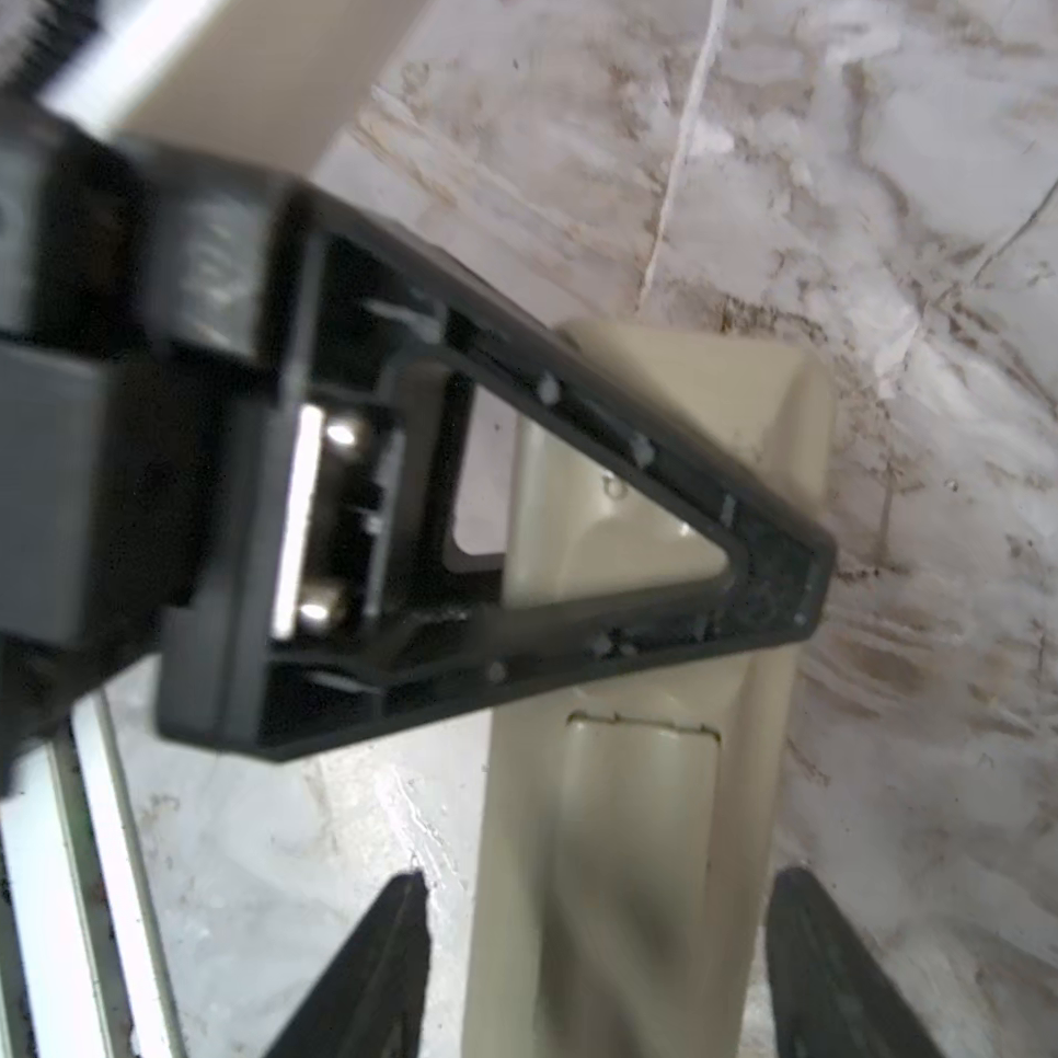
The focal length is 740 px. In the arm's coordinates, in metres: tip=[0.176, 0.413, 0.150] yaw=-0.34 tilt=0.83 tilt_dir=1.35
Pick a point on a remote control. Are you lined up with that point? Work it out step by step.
Remote control: at (625, 831)
Going straight down, the gripper lands at: (610, 886)
Offset right in the picture ≈ 0.003 m
Offset up in the picture ≈ 0.007 m
Picture right, in the arm's axes = (cos(yaw), sin(yaw)) = (cos(-0.34), sin(-0.34)) = (0.943, -0.333)
Picture up, in the arm's axes = (-sin(yaw), cos(yaw)) = (0.333, 0.943)
Move = offset right × picture right + offset up × picture up = 0.003 × (0.943, -0.333) + 0.007 × (0.333, 0.943) = (0.005, 0.006) m
Target = tip + move = (0.176, 0.413) + (0.005, 0.006) = (0.181, 0.419) m
Length of the move = √(0.005² + 0.006²) = 0.008 m
Lined up (within 0.02 m)? 0.008 < 0.02, so yes
